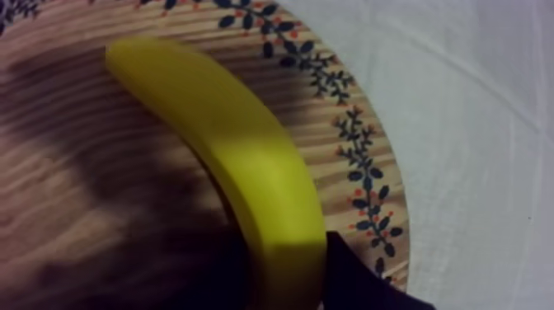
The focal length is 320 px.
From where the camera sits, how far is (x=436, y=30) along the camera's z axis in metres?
0.201

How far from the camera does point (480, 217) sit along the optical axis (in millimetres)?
207

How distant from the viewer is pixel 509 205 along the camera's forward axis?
0.731 ft

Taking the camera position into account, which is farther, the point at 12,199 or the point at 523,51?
the point at 523,51

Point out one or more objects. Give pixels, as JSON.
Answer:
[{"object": "banana", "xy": [246, 157]}]

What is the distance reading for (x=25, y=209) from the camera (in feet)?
0.380

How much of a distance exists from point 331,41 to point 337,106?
0.141ft

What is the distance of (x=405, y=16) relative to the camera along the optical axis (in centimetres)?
19.1

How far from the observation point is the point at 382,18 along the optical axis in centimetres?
18.4

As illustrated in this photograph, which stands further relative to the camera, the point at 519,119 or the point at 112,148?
the point at 519,119

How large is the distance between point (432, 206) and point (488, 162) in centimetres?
7.6

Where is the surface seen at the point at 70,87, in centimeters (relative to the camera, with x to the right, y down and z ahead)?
(-9.5, -3.3, 12.2)

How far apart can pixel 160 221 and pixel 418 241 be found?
6.00 inches

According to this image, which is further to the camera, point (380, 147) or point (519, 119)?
point (519, 119)

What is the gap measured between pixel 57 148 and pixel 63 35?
0.054 m

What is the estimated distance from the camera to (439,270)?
0.190m

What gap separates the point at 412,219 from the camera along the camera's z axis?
18.2cm

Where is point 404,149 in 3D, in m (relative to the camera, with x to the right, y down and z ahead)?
(0.077, -0.005, 0.182)
